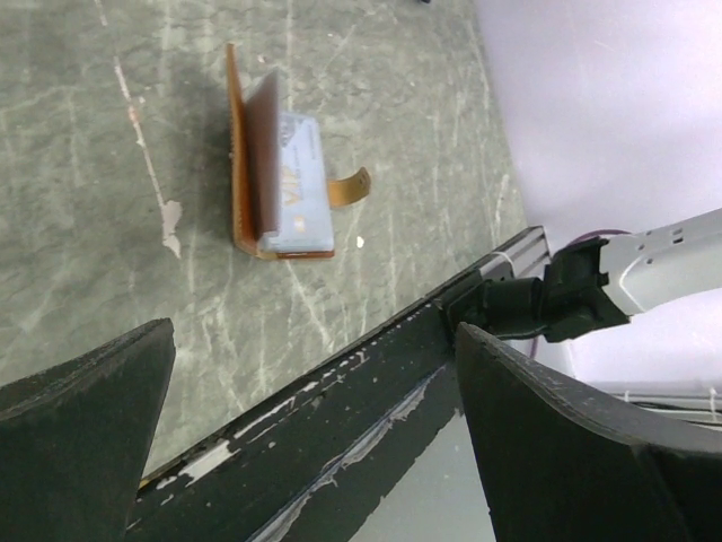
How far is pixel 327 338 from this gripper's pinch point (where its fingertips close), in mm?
220

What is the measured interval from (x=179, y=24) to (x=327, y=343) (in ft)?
0.774

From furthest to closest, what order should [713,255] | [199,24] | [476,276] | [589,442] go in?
[476,276], [713,255], [199,24], [589,442]

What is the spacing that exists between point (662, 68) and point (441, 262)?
427 mm

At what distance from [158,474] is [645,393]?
75.1cm

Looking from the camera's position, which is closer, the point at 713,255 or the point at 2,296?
the point at 2,296

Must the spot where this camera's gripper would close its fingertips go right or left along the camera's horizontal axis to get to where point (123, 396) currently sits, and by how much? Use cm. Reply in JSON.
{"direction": "left", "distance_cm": 4.1}

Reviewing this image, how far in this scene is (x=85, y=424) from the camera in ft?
0.306

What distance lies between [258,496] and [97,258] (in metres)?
0.171

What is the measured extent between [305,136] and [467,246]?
295mm

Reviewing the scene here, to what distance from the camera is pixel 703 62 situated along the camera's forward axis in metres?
0.637

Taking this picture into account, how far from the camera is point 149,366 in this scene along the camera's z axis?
0.413 feet

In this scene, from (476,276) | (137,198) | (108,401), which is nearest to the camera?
(108,401)

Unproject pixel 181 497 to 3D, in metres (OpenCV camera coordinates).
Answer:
(-0.096, 0.121, 0.254)

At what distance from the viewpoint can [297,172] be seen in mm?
330

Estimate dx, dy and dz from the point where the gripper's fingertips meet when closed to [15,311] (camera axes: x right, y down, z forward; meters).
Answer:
(-0.138, -0.001, 0.056)

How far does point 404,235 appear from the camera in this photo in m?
0.471

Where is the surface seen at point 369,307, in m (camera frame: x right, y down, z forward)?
(0.007, 0.031, 0.412)

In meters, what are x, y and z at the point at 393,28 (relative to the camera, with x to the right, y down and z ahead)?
(0.033, -0.253, 0.512)

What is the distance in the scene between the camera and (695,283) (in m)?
0.425

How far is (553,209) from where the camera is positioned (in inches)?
31.17

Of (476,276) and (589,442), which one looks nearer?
(589,442)

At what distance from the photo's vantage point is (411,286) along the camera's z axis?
0.469m

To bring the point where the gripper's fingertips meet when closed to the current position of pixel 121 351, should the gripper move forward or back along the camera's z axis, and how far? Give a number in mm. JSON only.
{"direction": "back", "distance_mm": 38}

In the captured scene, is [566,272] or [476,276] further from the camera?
[476,276]

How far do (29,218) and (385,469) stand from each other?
0.306 metres

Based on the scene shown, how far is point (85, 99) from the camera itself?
24.2 cm
